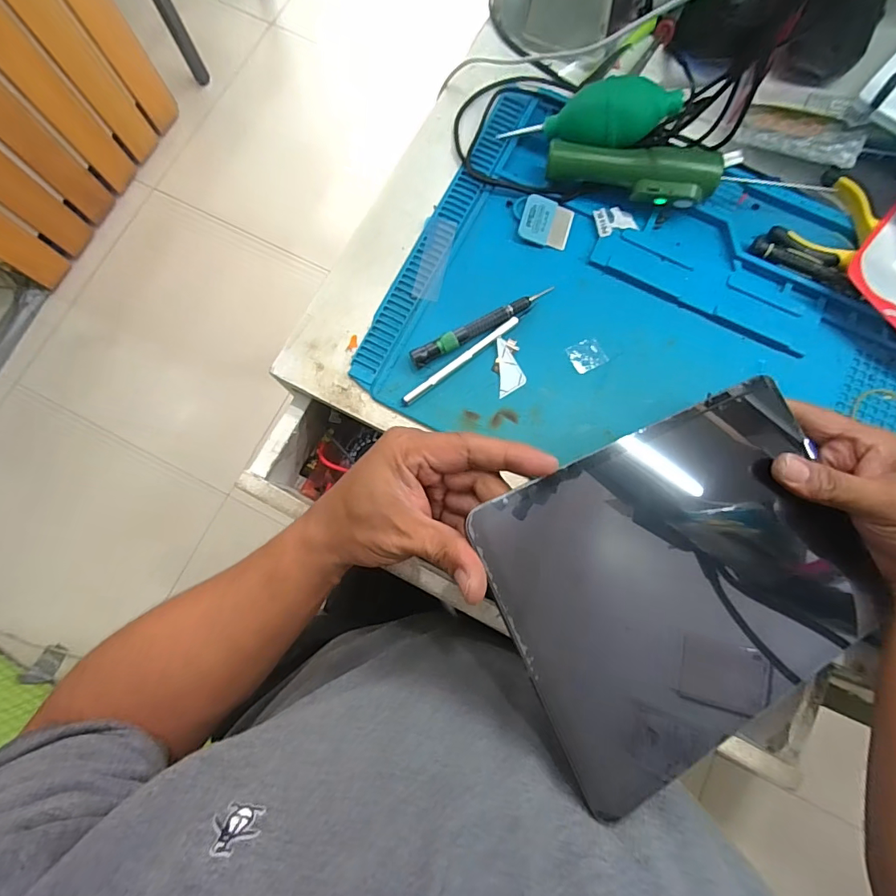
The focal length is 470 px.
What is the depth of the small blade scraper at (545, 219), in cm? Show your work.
Opposite edges: (520, 215), (570, 230)
True size parallel to the image plane ~ 4.4 cm
Size in pixels = sqrt((570 - 520)**2 + (230 - 215)**2) = 52 px
Depth = focal length * true size / size in pixels = 470 * 4.4 / 52 = 39.8 cm
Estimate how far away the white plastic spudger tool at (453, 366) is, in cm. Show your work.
Opposite edges: (403, 403), (518, 318)
True size parallel to the image plane ~ 11.4 cm
Size in pixels = sqrt((518 - 403)**2 + (403 - 318)**2) = 143 px
Depth = focal length * true size / size in pixels = 470 * 11.4 / 143 = 37.5 cm
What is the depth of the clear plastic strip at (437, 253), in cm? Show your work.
Opposite edges: (444, 217), (423, 300)
True size parallel to the image plane ~ 7.1 cm
Size in pixels = sqrt((444 - 423)**2 + (300 - 217)**2) = 86 px
Depth = focal length * true size / size in pixels = 470 * 7.1 / 86 = 38.8 cm
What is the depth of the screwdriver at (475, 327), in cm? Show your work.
Opposite edges: (411, 361), (551, 291)
True size parallel to the image plane ~ 12.6 cm
Size in pixels = sqrt((551 - 411)**2 + (361 - 291)**2) = 157 px
Depth = focal length * true size / size in pixels = 470 * 12.6 / 157 = 37.7 cm
